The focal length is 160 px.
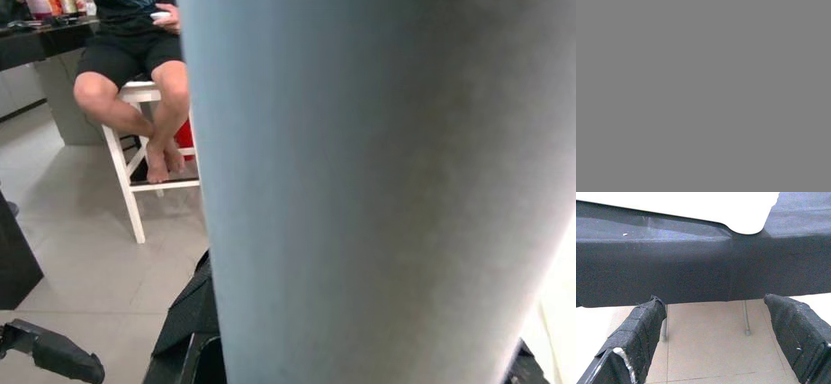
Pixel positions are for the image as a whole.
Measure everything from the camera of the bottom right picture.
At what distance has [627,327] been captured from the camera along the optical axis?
2.68 inches

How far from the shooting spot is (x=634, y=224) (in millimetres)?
232

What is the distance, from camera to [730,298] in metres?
0.271

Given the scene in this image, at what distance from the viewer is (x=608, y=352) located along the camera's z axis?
0.057 meters

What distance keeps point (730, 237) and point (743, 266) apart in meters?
0.046

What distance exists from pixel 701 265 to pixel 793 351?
0.171m

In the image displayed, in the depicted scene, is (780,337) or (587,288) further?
(587,288)

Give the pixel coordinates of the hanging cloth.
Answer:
[695,267]

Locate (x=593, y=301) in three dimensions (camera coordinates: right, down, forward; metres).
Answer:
(-0.176, 0.021, 0.253)

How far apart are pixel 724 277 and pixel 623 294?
0.156 m

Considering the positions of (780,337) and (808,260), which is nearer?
(780,337)

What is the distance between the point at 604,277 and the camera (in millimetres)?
230

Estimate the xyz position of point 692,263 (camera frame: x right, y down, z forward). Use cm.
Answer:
(-1.7, -3.3, 22.5)

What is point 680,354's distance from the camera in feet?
2.557

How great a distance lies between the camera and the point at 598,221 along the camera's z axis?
23.2cm

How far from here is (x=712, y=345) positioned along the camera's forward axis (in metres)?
0.806

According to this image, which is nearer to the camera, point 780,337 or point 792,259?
point 780,337

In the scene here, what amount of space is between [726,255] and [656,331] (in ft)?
0.527
